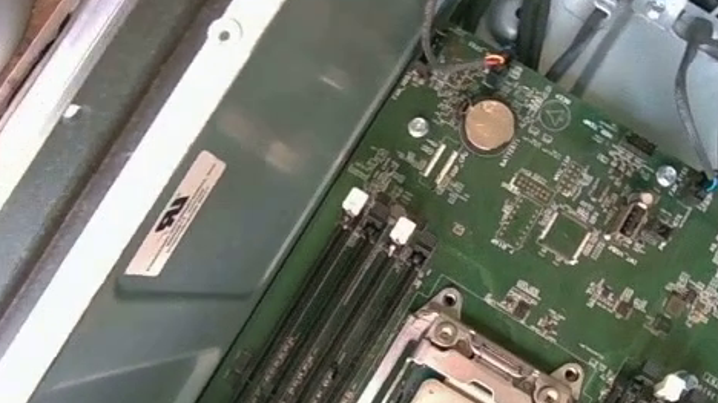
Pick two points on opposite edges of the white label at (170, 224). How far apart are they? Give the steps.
Real size ≈ 3.0 cm
Edge pixels: (139, 275), (214, 155)
Size in the image = √((214 − 139)² + (275 − 155)²) = 142 px
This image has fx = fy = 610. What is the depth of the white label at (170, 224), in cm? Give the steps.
Depth = focal length × real size ÷ size in the image = 610 × 3.0 ÷ 142 = 12.9 cm
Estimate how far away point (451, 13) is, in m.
0.257
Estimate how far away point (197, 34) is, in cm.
9.2
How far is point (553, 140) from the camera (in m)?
0.243
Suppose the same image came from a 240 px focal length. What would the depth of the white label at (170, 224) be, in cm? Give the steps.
Depth = focal length × real size ÷ size in the image = 240 × 3.0 ÷ 142 = 5.1 cm
